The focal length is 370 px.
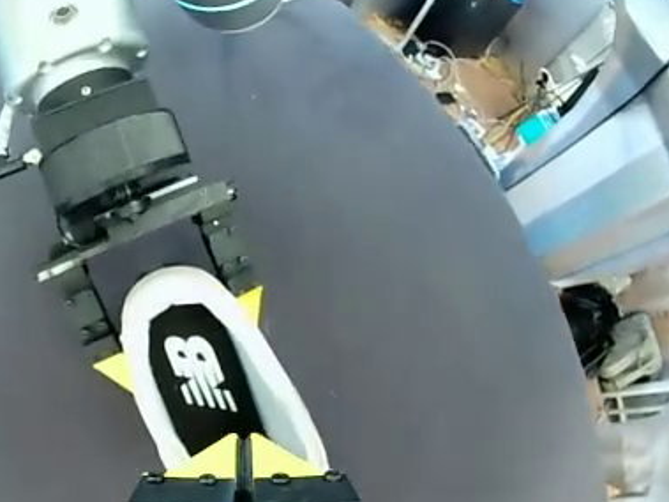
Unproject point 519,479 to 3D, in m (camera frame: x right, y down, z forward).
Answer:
(0.226, 0.238, 0.326)

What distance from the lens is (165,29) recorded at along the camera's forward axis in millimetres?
361

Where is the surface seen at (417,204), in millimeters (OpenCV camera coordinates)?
(88, -49, 383)

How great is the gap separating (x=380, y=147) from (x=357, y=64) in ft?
0.439

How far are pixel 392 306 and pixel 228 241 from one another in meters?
0.168

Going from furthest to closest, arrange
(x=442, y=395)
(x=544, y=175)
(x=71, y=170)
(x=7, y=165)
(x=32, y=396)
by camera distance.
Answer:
(x=544, y=175)
(x=442, y=395)
(x=32, y=396)
(x=7, y=165)
(x=71, y=170)

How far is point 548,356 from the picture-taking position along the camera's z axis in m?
0.392

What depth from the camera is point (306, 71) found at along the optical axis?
400mm

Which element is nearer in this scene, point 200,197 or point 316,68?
point 200,197

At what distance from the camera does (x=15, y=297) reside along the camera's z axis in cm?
21.3

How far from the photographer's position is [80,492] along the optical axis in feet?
0.602

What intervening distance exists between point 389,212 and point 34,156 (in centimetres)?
30.3

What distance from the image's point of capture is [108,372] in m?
0.182

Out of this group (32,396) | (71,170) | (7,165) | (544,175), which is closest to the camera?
(71,170)

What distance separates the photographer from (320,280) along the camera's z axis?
0.313m

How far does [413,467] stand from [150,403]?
9.32 inches

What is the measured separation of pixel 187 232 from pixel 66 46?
0.179m

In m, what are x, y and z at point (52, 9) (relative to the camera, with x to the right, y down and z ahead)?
(-0.137, -0.139, 0.127)

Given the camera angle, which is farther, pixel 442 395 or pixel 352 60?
pixel 352 60

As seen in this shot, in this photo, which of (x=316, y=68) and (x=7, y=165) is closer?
(x=7, y=165)

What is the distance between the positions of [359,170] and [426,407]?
0.232 meters

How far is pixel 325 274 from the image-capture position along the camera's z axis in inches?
12.46

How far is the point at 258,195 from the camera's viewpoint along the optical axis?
0.321m
